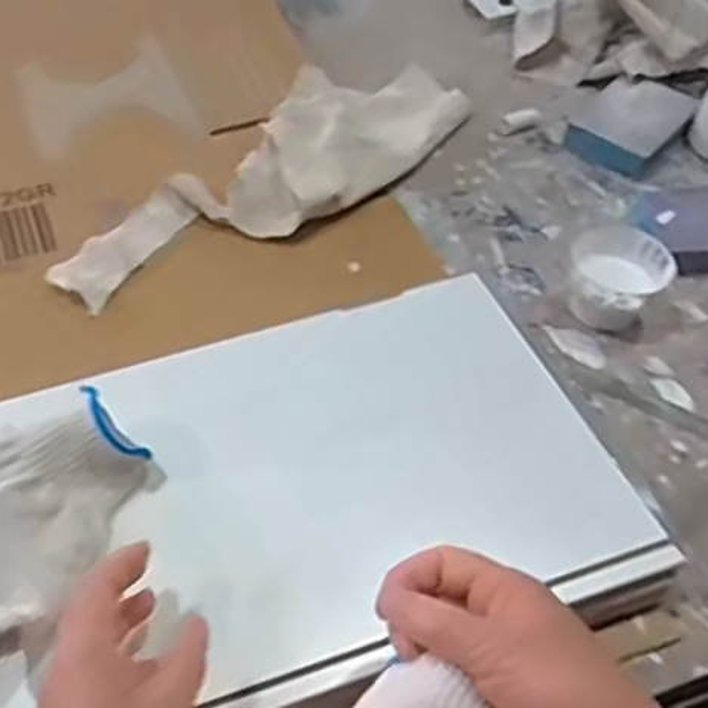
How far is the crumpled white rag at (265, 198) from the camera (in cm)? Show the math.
Opposite edges: (46, 279), (470, 104)
Real size: about 35.8 cm
Apparent size = sqrt((470 - 46)^2 + (279 - 104)^2) = 459 px
Focal length: about 920 px
Depth = focal length * real size / apparent size = 920 * 35.8 / 459 = 71.8 cm
